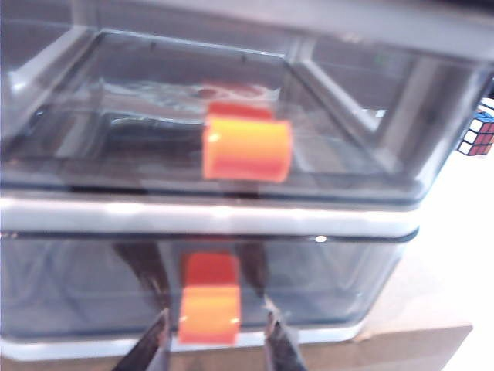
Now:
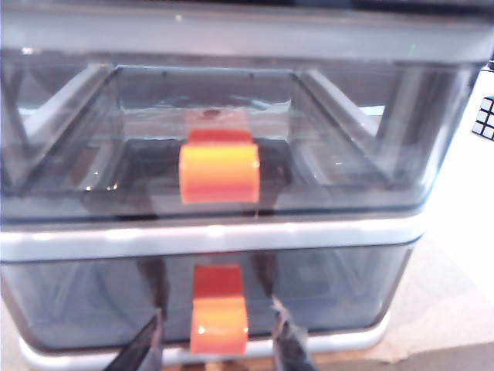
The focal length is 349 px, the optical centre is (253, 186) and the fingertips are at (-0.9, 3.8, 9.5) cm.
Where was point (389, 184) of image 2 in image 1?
[389, 177]
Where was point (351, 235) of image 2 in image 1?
[354, 225]
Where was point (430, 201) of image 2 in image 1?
[426, 199]
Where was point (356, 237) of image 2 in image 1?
[358, 227]
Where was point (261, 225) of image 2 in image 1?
[267, 209]
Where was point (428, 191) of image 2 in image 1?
[427, 187]
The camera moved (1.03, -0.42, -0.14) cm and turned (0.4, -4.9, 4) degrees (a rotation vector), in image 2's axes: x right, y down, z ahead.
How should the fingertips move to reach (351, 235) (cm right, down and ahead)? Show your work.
In image 1: (354, 225)
Lens distortion: small
Corrected for the turn = (354, 225) rotated by (-0.4, 4.9, -4) degrees = (390, 220)
Shift in x = 390 - 351 = 39 px
Pixels from centre = 390 - 253 = 137 px
Depth = (focal length * move right - pixels from centre * move ahead) / shift = (349 * 1.03 - 137 * (-0.14)) / 39 = (359.47 - (-19.18)) / 39 = 378.65 / 39 = 9.7 cm
Right of the camera = (x - centre x) * depth / focal length = (351 - 253) * 9.7 / 349 = 2.7 cm
Down from the camera = (y - centre y) * depth / focal length = (235 - 186) * 9.7 / 349 = 1.4 cm
Offset = (right, down, depth) - fingertips = (2.7, 1.4, 9.7) - (-0.9, 3.8, 9.5) = (3.6, -2.4, 0.2) cm
Between the fingers? no
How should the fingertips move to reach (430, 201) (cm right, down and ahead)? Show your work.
In image 1: (426, 199)
Lens distortion: small
Corrected for the turn = (426, 199) rotated by (-0.4, 4.9, -4) degrees = (466, 188)
Shift in x = 466 - 430 = 36 px
Pixels from centre = 466 - 253 = 213 px
Depth = (focal length * move right - pixels from centre * move ahead) / shift = (349 * 1.03 - 213 * (-0.14)) / 36 = (359.47 - (-29.82)) / 36 = 389.29 / 36 = 10.8 cm
Right of the camera = (x - centre x) * depth / focal length = (430 - 253) * 10.8 / 349 = 5.5 cm
Down from the camera = (y - centre y) * depth / focal length = (201 - 186) * 10.8 / 349 = 0.5 cm
Offset = (right, down, depth) - fingertips = (5.5, 0.5, 10.8) - (-0.9, 3.8, 9.5) = (6.4, -3.3, 1.3) cm
Between the fingers? no
